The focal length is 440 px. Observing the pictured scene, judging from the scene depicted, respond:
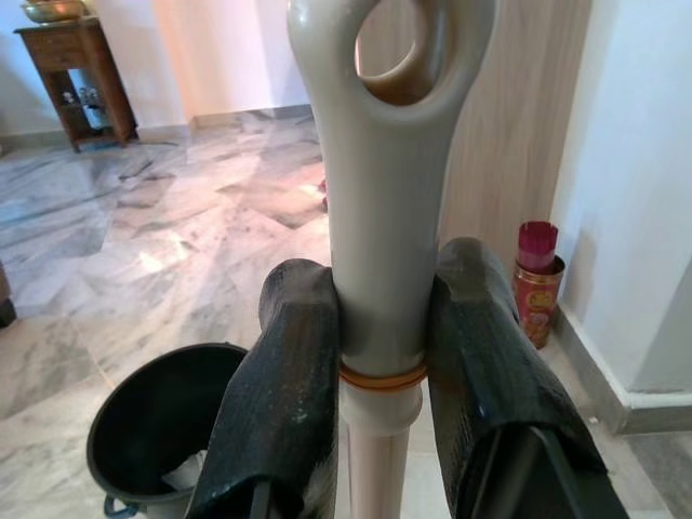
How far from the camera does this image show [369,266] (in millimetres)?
78

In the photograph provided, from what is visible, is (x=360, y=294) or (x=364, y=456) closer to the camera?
(x=360, y=294)

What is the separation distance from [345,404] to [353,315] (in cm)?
2.9

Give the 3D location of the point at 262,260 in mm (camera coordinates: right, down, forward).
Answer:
(-293, 6, 1493)

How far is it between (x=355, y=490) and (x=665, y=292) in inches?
30.65

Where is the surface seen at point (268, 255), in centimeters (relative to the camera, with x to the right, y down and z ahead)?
(-27.4, -0.8, 150.7)

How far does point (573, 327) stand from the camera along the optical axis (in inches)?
38.53

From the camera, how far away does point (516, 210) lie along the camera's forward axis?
104.9cm

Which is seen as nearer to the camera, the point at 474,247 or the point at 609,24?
the point at 474,247

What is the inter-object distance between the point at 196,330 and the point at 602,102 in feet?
3.639

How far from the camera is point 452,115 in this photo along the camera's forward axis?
0.065m

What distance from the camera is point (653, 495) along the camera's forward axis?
77.1cm

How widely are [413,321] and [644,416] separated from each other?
0.964 meters

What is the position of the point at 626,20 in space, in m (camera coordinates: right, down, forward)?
(0.475, -0.408, 0.754)

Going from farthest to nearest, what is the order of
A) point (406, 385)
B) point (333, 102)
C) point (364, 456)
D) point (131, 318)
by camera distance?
1. point (131, 318)
2. point (364, 456)
3. point (406, 385)
4. point (333, 102)

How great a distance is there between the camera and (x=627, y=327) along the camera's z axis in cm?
81.5

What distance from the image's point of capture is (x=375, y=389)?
0.314 feet

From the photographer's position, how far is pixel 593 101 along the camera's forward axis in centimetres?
85.5

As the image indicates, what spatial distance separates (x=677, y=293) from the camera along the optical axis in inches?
27.59

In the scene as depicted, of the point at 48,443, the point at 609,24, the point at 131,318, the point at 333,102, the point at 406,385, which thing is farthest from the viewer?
the point at 131,318

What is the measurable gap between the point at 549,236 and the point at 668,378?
1.092ft

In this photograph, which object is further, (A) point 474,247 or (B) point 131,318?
(B) point 131,318

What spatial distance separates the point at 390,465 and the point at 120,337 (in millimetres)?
1307
